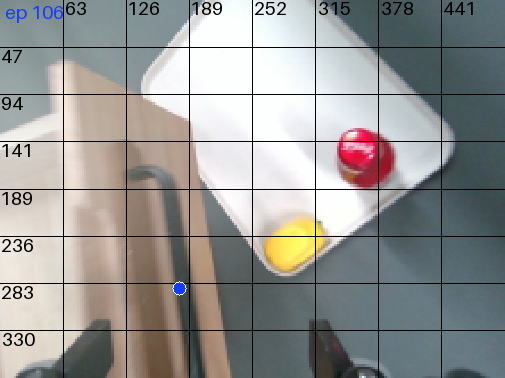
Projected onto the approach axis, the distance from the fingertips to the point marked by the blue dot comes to 0.9 inches.
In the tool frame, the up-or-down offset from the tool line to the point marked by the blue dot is 0.4 inches up.
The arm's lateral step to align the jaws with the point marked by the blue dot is 0.6 inches left.
